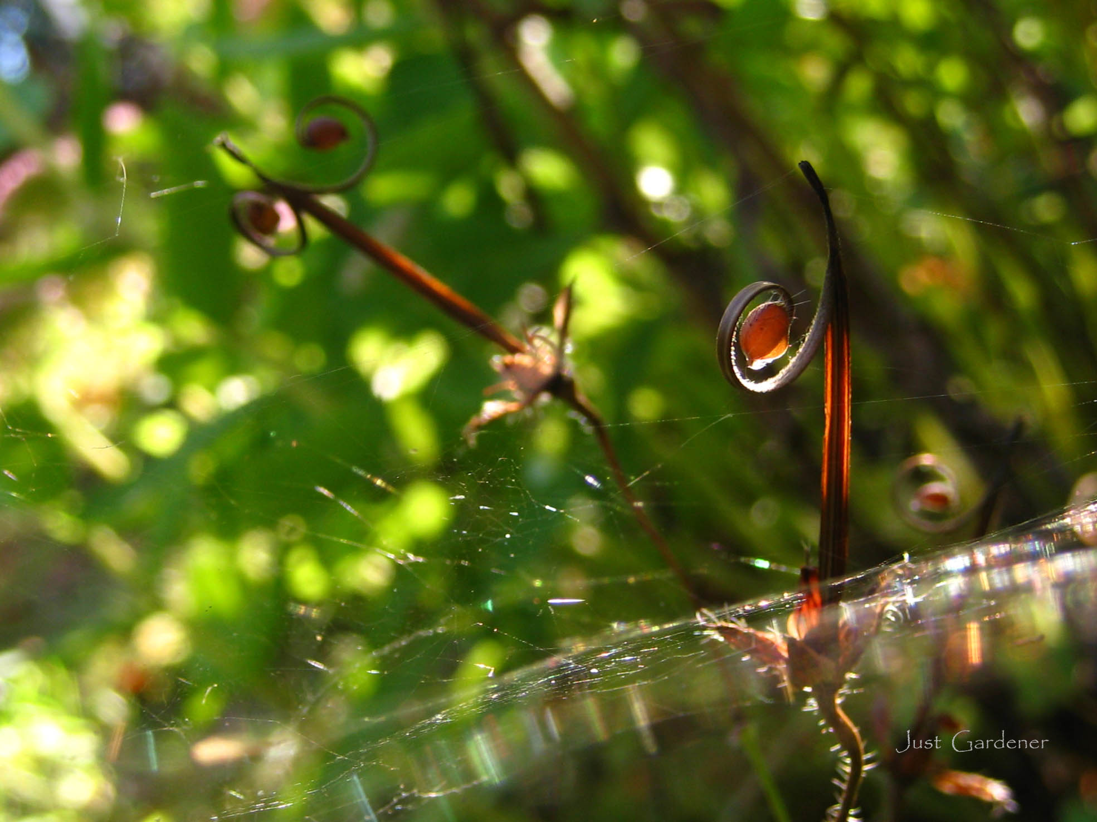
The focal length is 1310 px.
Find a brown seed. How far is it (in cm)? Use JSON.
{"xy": [765, 334], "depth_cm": 4.6}
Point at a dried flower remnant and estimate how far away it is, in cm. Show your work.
Position in the image: (518, 363)
Edge pixels: (224, 135), (698, 600)
Span in pixels = sqrt((698 - 224)**2 + (600 - 135)**2) = 664 px
Real span ~ 2.8 cm
Depth = focal length * real span / span in pixels = 1310 * 2.8 / 664 = 5.5 cm
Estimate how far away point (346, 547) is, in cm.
5.8
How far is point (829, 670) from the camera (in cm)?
4.8
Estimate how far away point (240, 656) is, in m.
0.059
